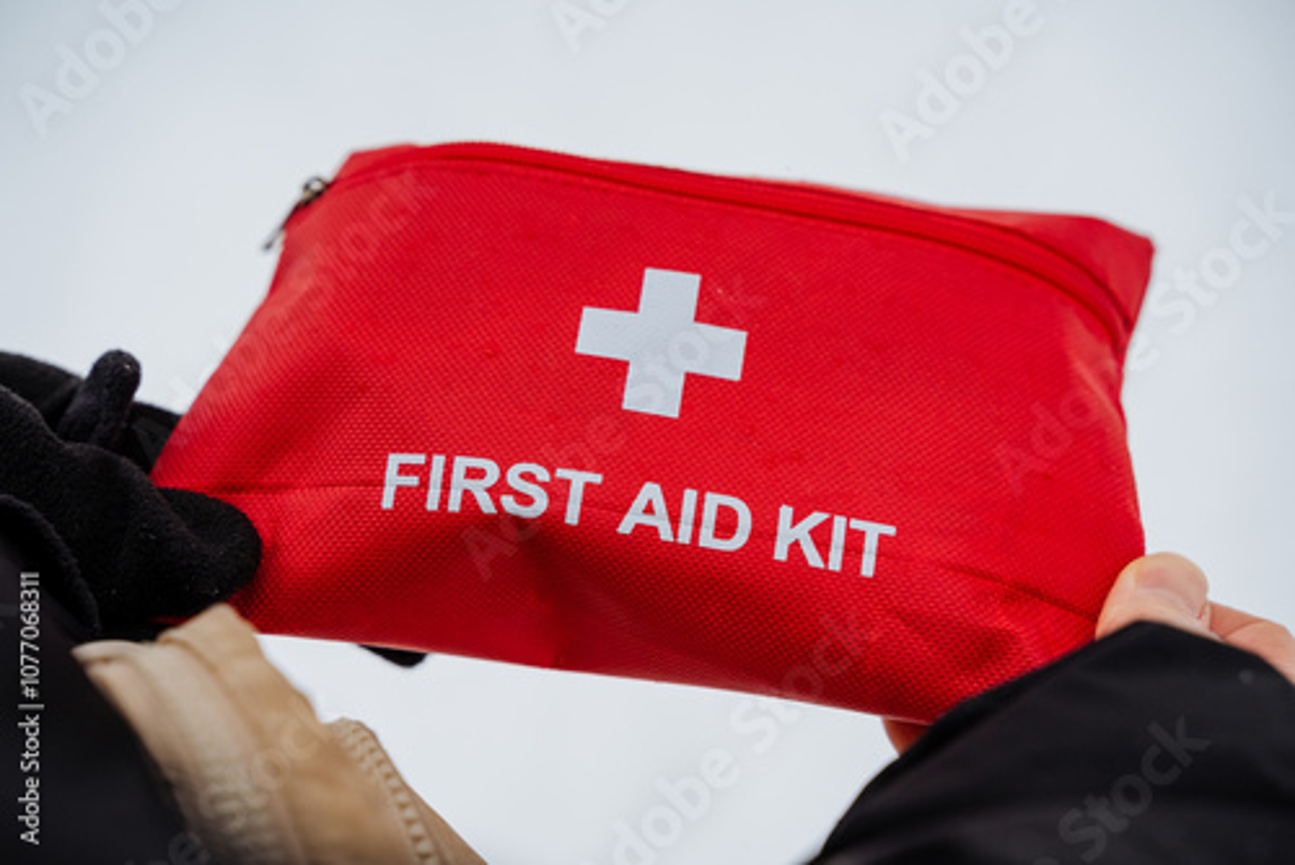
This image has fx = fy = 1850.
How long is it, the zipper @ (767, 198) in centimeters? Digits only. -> 16.8
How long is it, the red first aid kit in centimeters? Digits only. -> 18.2
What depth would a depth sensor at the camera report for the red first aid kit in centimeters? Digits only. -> 35.8
